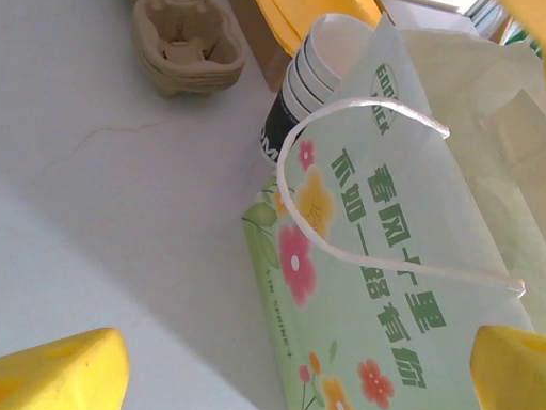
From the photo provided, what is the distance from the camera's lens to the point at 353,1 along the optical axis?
1.865 ft

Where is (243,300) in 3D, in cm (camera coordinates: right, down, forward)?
(-2.7, 8.8, 39.1)

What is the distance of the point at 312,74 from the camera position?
0.34 metres

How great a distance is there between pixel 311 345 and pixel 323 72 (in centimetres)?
21.2

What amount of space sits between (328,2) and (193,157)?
297mm

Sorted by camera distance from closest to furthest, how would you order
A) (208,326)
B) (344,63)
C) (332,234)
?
(332,234)
(344,63)
(208,326)

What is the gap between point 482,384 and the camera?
8.9 centimetres

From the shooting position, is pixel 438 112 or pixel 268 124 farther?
pixel 268 124

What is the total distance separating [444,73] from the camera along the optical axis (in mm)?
268

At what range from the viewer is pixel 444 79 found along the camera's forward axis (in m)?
0.28

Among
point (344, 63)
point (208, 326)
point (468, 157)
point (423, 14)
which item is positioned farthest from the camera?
point (423, 14)

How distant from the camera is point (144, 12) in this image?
401mm

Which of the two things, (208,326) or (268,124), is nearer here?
(208,326)

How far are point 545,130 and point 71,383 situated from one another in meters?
0.28

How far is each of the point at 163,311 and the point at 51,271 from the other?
0.09 m

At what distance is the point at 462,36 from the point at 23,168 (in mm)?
355

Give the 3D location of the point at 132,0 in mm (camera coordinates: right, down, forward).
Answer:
(-147, -214, 437)

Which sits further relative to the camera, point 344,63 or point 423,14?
point 423,14

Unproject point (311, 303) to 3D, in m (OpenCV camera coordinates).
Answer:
(0.028, 0.071, 0.302)

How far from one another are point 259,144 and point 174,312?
19.9 centimetres

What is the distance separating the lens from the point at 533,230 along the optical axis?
0.26m

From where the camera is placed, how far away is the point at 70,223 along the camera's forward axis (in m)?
0.36

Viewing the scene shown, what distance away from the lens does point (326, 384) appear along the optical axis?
0.30 metres
